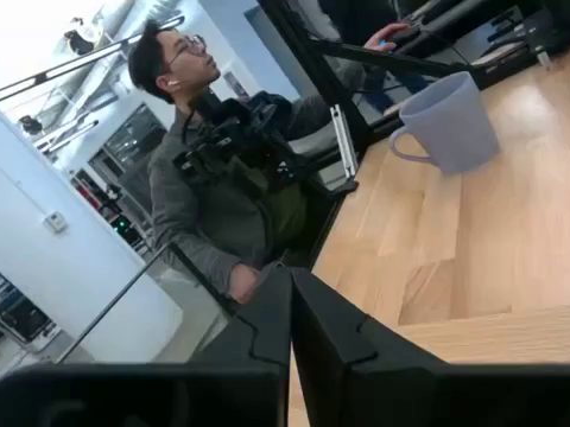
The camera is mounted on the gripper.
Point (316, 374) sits 0.08 m from the camera.
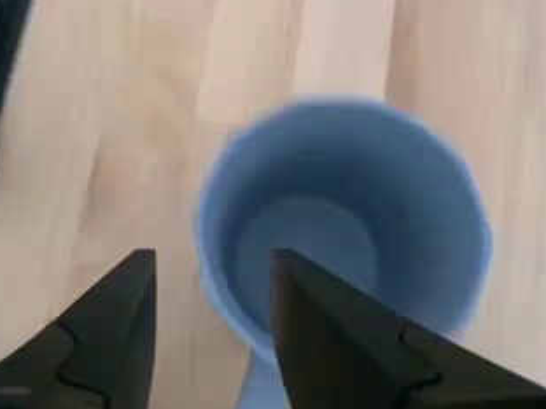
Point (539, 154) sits 0.29 m from the camera.
